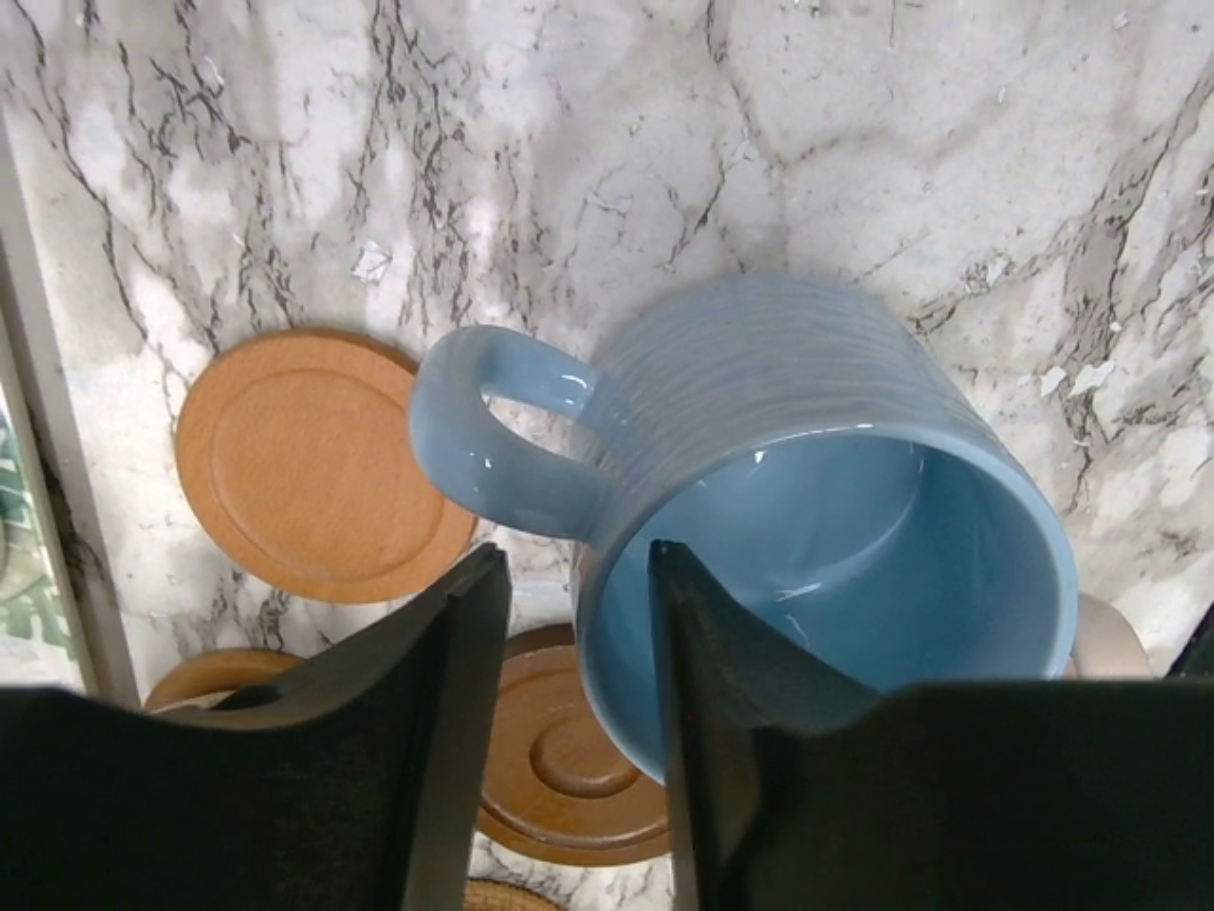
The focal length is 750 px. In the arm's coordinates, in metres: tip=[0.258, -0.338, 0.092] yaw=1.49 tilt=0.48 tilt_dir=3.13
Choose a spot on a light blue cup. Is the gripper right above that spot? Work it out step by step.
Light blue cup: at (769, 426)
Spot straight below the gripper: (577, 557)
Gap right in the picture ≈ 0.031 m
Gap up in the picture ≈ 0.035 m
Picture right, in the arm's axes = (cos(yaw), sin(yaw)) = (cos(1.49), sin(1.49)) = (0.081, 0.997)
Picture up, in the arm's axes = (-sin(yaw), cos(yaw)) = (-0.997, 0.081)
Move = gap right × picture right + gap up × picture up = 0.031 × (0.081, 0.997) + 0.035 × (-0.997, 0.081) = (-0.032, 0.034) m
New position = tip + move = (0.258, -0.338) + (-0.032, 0.034) = (0.226, -0.304) m
Length of the move = √((-0.032)² + 0.034²) = 0.047 m
Lined up (within 0.02 m)? 0.047 ≥ 0.02, so no
